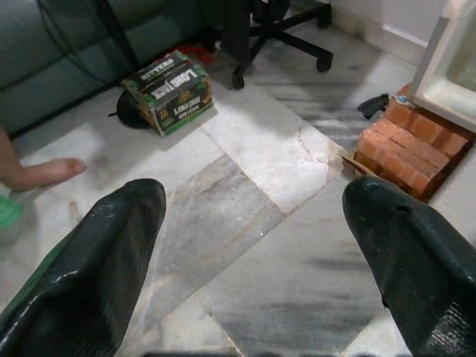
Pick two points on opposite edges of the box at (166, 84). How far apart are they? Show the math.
True span ≈ 23.3 cm
Endpoints: (152, 62), (189, 121)
Span in the image = √((189 - 152)² + (121 - 62)²) = 70 px
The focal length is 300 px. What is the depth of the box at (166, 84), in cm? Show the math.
Depth = focal length × true span / span in the image = 300 × 23.3 / 70 = 99.9 cm
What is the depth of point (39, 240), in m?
0.907
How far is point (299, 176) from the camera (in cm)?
91.3
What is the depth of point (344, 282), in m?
0.732
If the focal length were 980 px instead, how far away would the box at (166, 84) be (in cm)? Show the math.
Depth = focal length × true span / span in the image = 980 × 23.3 / 70 = 326.2 cm
